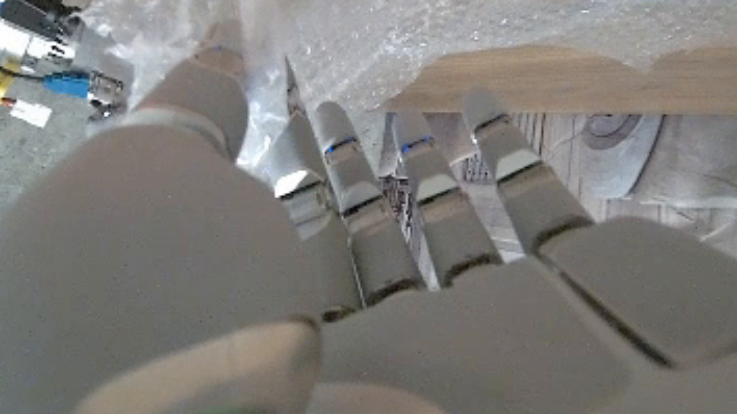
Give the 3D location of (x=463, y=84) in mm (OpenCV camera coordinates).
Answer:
(124, -151, 613)

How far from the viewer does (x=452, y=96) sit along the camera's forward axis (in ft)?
2.242

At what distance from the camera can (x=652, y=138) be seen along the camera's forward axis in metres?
0.569

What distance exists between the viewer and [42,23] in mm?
270

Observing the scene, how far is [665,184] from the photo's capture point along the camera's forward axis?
555 mm

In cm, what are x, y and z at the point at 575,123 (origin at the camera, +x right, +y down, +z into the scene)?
(27.9, -10.5, 63.9)

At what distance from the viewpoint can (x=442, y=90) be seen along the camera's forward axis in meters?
0.666

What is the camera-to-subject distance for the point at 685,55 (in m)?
0.398

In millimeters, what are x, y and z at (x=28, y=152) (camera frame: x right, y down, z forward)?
(-456, -67, 593)

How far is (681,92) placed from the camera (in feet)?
1.558

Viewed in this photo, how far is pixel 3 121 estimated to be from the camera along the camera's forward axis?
0.581 metres

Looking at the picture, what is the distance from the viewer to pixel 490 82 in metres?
0.578
